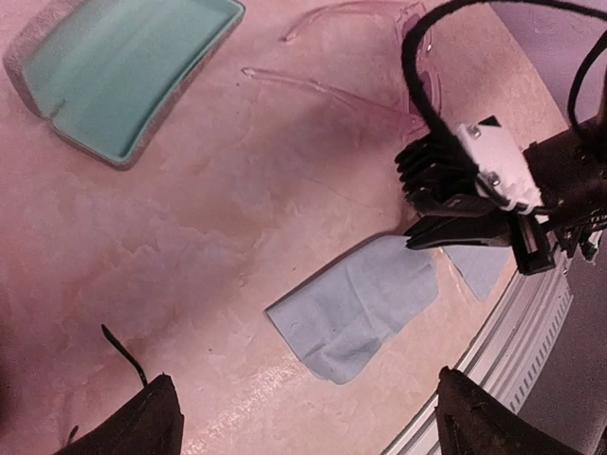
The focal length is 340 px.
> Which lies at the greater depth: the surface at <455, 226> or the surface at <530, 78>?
surface at <530, 78>
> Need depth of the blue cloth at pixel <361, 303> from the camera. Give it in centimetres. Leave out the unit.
23.4
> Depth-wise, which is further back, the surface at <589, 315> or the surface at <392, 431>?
surface at <589, 315>
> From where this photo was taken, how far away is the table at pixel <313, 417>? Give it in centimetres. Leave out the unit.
20.6
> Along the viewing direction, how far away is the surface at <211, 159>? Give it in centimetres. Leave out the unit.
21.2
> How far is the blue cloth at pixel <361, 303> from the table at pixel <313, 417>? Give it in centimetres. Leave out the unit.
8.8
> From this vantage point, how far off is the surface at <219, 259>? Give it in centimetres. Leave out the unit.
20.3
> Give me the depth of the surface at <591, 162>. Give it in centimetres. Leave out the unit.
13.8
